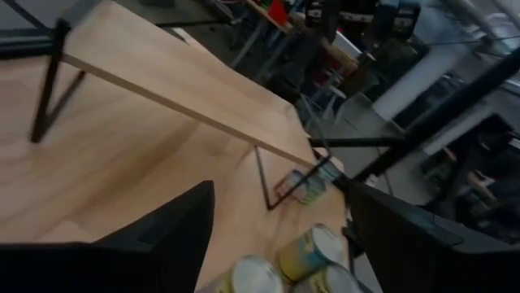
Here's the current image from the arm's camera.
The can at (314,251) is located 338 mm from the end effector's fingertips.
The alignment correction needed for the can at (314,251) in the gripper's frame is 72 mm right and 233 mm down.
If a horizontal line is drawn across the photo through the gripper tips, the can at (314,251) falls below it.
